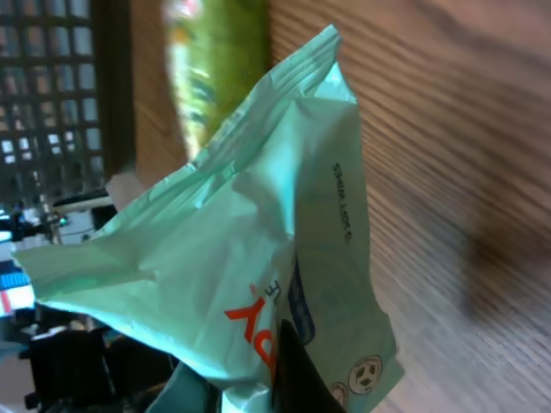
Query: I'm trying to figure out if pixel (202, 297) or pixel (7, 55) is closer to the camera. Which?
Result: pixel (202, 297)
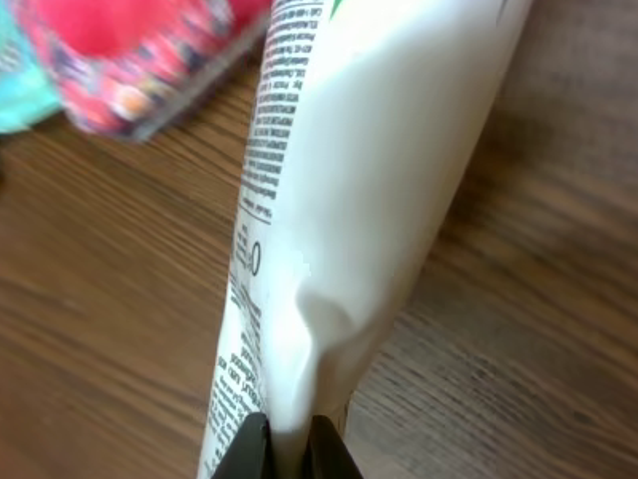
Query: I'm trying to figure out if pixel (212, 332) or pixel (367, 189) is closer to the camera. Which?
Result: pixel (367, 189)
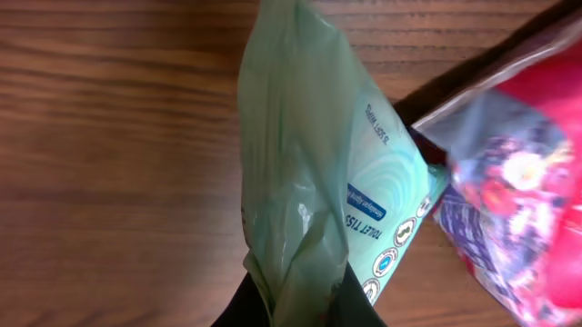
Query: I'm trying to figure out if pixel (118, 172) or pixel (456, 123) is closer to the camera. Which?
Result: pixel (456, 123)
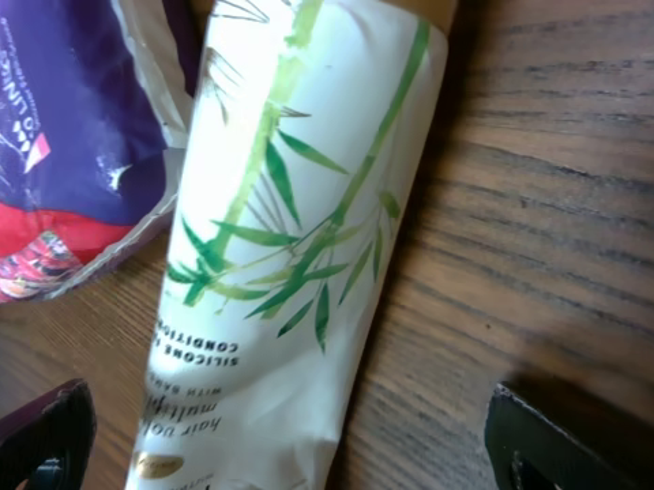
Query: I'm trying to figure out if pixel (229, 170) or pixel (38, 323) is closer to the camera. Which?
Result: pixel (229, 170)
